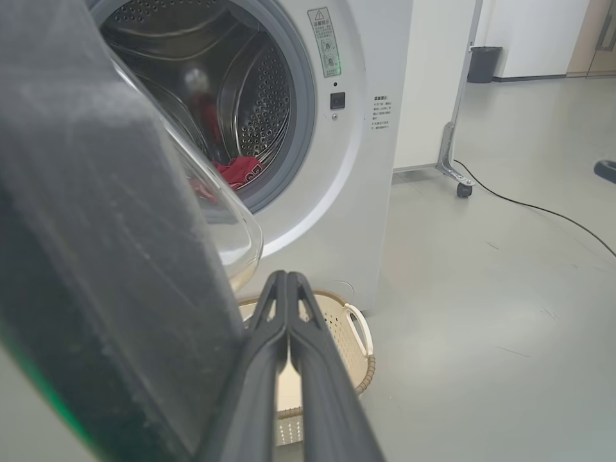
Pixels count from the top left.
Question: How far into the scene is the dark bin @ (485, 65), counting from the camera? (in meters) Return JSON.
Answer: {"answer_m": 2.912}

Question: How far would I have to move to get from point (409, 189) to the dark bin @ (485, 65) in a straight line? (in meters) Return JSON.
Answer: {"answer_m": 2.496}

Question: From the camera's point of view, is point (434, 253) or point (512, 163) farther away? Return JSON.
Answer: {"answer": "point (512, 163)"}

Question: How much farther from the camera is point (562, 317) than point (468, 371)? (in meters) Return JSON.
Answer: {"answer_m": 0.108}

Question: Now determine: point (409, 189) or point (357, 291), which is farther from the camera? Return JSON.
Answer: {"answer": "point (409, 189)"}

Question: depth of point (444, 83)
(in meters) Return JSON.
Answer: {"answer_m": 1.078}

